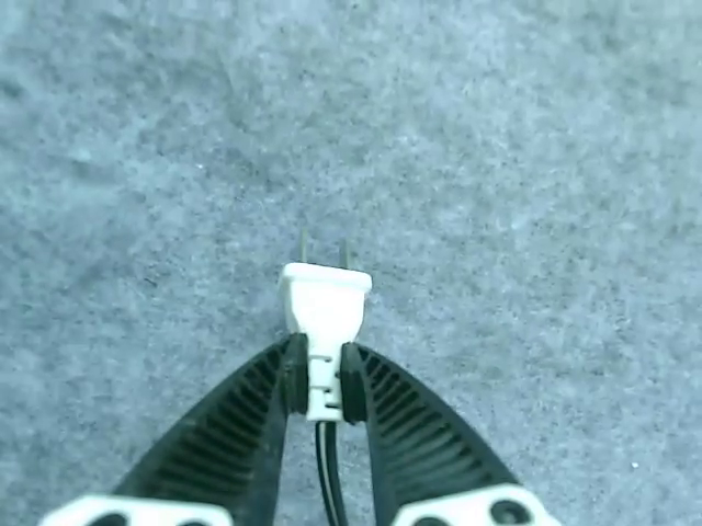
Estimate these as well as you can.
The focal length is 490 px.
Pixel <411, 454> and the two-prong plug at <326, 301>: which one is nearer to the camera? That would be pixel <411, 454>.
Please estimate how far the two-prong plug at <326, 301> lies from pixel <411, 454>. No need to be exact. It comes to 2 inches.
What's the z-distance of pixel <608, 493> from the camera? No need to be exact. 6 inches or so.
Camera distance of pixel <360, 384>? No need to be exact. 4 inches, roughly.
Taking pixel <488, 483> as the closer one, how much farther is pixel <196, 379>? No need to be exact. Close to 2 inches.
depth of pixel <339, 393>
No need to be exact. That's 5 inches.
